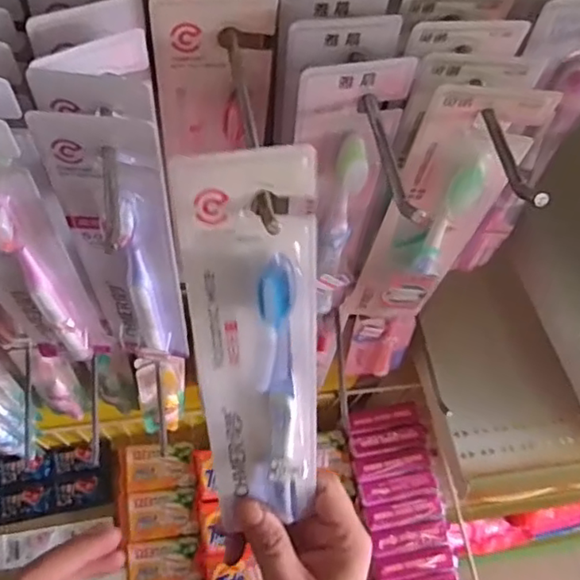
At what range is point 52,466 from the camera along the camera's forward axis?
0.881 metres

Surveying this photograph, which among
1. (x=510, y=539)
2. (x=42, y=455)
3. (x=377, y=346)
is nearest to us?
(x=377, y=346)

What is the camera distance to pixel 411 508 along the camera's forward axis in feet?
2.816

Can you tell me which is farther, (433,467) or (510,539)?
(510,539)

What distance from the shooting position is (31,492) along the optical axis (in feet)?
2.849

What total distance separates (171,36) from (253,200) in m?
0.099

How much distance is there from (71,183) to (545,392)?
2.083ft

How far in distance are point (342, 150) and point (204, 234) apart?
0.310 ft

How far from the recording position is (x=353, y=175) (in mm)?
303

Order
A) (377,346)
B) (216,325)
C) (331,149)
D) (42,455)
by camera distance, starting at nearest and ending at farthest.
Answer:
1. (216,325)
2. (331,149)
3. (377,346)
4. (42,455)

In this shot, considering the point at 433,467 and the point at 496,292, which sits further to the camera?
the point at 433,467

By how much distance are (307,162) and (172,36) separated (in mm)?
102

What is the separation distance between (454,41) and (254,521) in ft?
0.893

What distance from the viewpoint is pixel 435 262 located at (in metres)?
0.382

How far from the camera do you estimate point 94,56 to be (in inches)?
10.17

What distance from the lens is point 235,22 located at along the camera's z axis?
284 mm

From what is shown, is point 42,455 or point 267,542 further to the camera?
point 42,455

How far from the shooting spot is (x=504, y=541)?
1.182m

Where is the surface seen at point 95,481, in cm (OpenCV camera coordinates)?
(-30.3, 30.0, 89.6)

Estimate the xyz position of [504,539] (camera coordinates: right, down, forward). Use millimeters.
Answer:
(420, 496, 1180)

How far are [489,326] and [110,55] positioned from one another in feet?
2.010

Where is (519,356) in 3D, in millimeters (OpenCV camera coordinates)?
(277, 83, 743)

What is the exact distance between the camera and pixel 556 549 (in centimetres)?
160.6
